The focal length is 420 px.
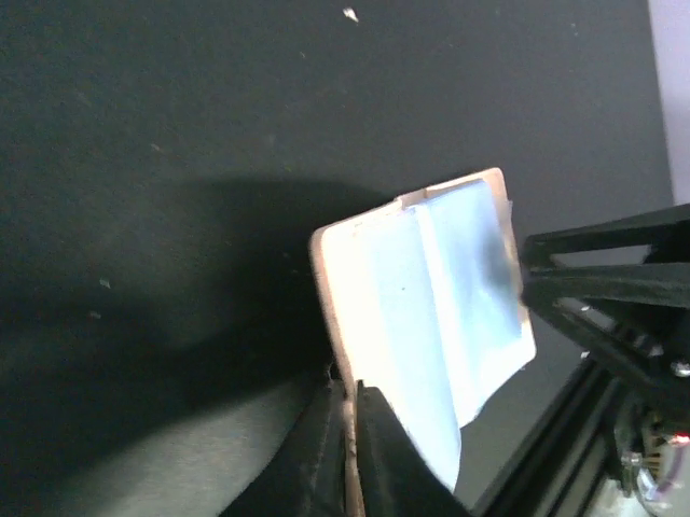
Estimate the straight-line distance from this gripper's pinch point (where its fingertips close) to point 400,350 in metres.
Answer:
0.057

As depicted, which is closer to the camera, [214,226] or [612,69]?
[214,226]

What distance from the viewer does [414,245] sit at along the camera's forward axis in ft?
0.523

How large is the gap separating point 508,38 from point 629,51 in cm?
25.5

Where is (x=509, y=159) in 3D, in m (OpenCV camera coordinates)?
(0.092, -0.057, 0.237)

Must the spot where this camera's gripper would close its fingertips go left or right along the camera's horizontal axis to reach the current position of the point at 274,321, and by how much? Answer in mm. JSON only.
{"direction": "left", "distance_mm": 23}

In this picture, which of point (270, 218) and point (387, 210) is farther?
point (387, 210)

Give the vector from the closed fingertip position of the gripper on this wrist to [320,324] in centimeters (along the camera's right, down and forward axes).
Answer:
(-0.9, -1.2, 4.9)

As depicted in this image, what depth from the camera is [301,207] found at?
141 mm

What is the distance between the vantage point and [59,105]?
0.318ft

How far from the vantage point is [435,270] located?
0.168m

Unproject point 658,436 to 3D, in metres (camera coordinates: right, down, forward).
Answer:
(0.272, 0.153, 0.364)

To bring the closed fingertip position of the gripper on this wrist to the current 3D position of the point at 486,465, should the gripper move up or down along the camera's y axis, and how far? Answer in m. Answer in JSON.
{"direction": "down", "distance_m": 0.069}

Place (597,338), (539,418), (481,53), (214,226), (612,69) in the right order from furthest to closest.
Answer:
(612,69)
(539,418)
(481,53)
(597,338)
(214,226)

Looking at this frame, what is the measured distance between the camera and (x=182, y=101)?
0.381ft

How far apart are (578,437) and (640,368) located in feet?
0.472

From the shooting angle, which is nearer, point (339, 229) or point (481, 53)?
point (339, 229)

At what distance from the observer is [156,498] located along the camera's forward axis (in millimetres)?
107

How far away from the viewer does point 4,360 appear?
89 millimetres

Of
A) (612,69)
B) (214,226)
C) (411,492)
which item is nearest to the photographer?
(411,492)

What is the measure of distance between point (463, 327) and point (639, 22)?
0.461m

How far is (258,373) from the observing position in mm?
128

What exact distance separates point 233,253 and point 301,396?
0.052m

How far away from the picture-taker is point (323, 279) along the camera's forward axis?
0.126 m

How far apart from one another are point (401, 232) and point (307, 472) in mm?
105

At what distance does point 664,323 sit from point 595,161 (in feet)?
0.603

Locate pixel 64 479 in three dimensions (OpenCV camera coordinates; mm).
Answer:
(-64, 49, 94)
